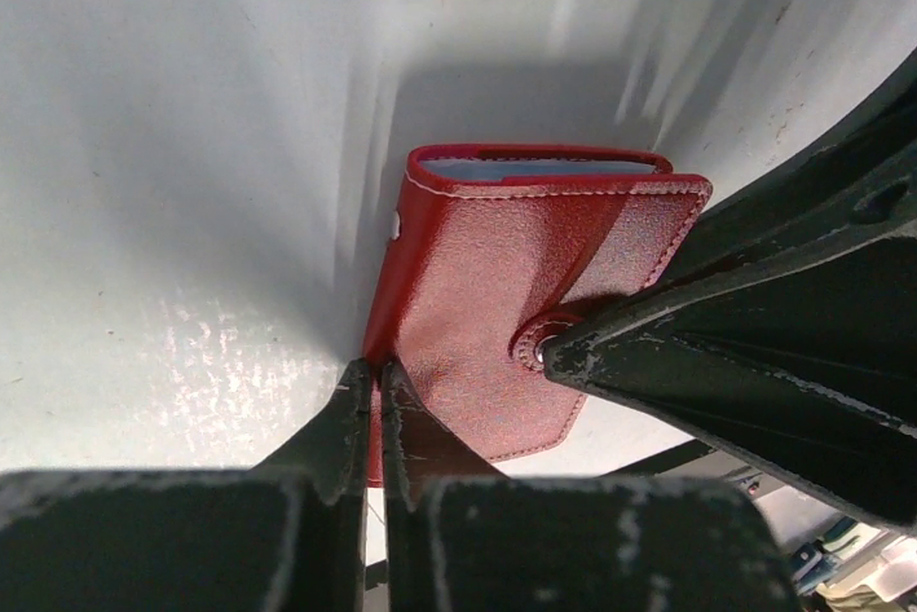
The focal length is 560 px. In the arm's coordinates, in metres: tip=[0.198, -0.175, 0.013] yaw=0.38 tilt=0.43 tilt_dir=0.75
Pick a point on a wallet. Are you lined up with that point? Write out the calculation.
Wallet: at (539, 229)
Where the gripper would land: (368, 353)
Gap right in the image ≈ 0.035 m
Gap up in the image ≈ 0.043 m
Image right, in the arm's axes = (cos(yaw), sin(yaw)) = (cos(0.38), sin(0.38)) = (0.929, 0.371)
Image up, in the arm's axes = (-sin(yaw), cos(yaw)) = (-0.371, 0.929)
Move = gap right × image right + gap up × image up = 0.035 × (0.929, 0.371) + 0.043 × (-0.371, 0.929) = (0.017, 0.053) m
Target = tip + move = (0.198, -0.175) + (0.017, 0.053) = (0.215, -0.122) m
Length of the move = √(0.017² + 0.053²) = 0.056 m
Lined up (within 0.02 m)? 0.056 ≥ 0.02, so no
